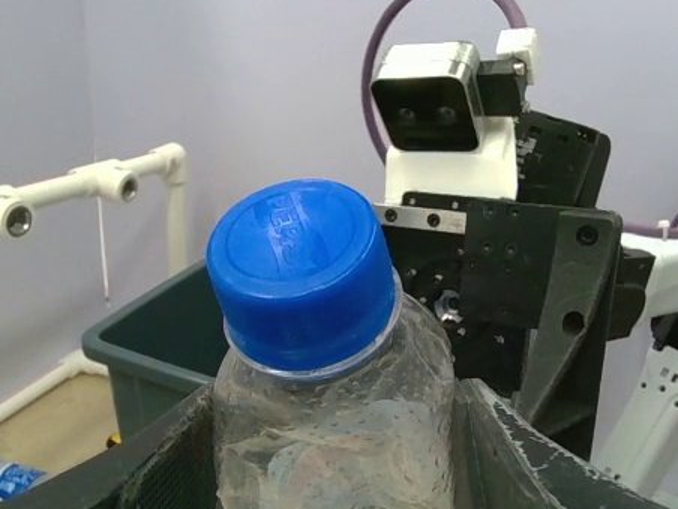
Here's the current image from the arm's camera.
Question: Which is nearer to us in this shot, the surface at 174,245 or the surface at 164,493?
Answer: The surface at 164,493, by the look of it.

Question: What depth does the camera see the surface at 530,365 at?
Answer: The depth is 21.8 centimetres.

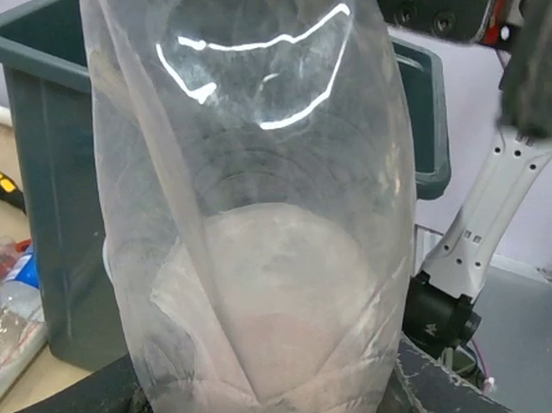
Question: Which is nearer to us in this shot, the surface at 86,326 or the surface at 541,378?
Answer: The surface at 86,326, by the look of it.

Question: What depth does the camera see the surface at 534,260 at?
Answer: The depth is 87.3 centimetres.

